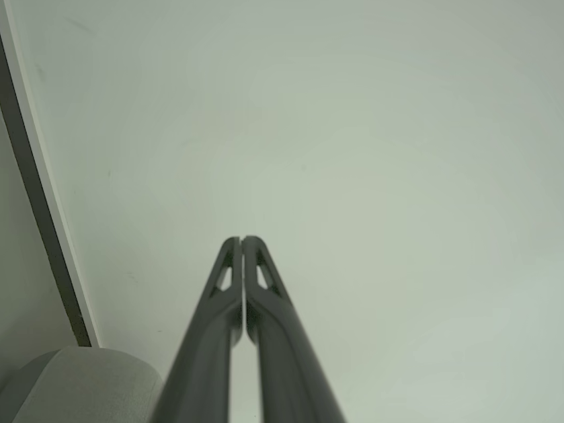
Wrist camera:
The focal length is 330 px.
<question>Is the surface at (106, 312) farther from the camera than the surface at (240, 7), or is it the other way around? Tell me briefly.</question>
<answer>I think the surface at (106, 312).</answer>
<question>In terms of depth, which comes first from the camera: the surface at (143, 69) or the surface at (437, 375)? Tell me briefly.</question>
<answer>The surface at (143, 69).</answer>
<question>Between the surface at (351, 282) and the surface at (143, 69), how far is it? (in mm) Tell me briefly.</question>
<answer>My estimate is 673 millimetres.</answer>
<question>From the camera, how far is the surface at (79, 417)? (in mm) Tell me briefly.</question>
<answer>Depth: 517 millimetres.</answer>
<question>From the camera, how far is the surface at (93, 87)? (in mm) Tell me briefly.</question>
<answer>Its depth is about 583 millimetres.</answer>
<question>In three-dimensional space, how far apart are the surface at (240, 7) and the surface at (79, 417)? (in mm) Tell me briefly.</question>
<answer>It's about 775 millimetres.</answer>
